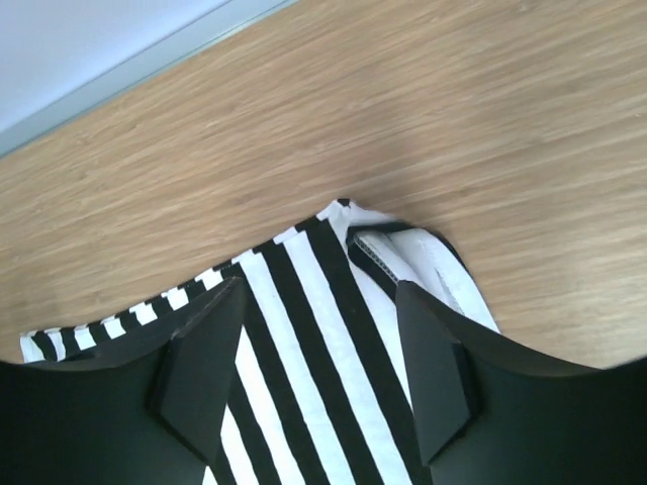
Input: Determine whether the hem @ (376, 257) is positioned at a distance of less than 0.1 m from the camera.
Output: No.
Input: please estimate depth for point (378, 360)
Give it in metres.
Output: Depth: 0.257 m.
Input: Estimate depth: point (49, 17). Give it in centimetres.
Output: Close to 28.2 cm.
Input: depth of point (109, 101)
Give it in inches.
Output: I'd estimate 13.3 in.
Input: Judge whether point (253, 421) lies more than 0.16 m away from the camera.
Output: Yes.
